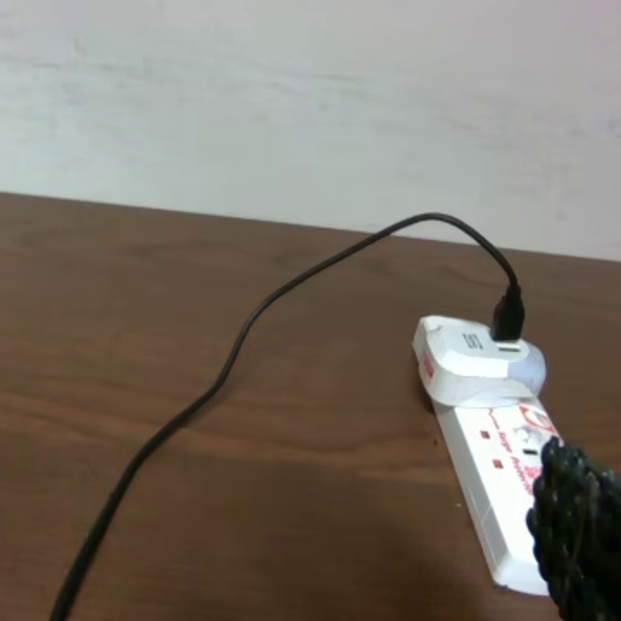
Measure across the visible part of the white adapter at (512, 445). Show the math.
Actual size: about 6.4 cm
Opposite edges: (454, 466), (555, 430)
Size in the image = sqrt((555 - 454)^2 + (466 - 430)^2) = 107 px
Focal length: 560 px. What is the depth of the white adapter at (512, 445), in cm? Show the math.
Depth = focal length * actual size / size in the image = 560 * 6.4 / 107 = 33.5 cm
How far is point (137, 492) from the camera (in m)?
0.294
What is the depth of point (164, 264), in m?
0.515
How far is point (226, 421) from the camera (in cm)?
34.6
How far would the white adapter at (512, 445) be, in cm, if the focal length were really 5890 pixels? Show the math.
Depth = focal length * actual size / size in the image = 5890 * 6.4 / 107 = 352.3 cm
